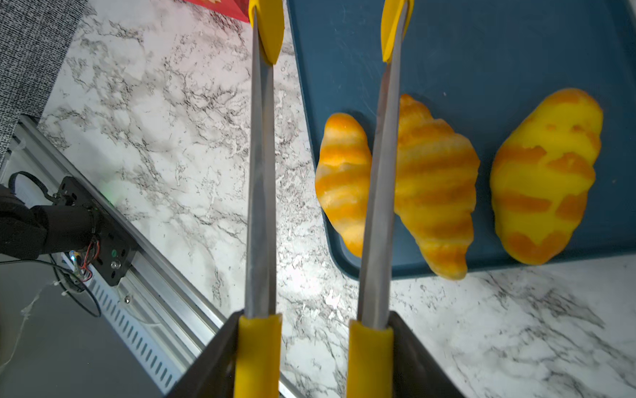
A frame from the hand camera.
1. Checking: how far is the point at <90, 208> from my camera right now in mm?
371 millimetres.
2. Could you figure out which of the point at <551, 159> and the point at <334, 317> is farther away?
The point at <334, 317>.
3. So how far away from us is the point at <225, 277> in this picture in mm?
303 millimetres.
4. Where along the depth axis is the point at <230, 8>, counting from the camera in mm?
296 millimetres.
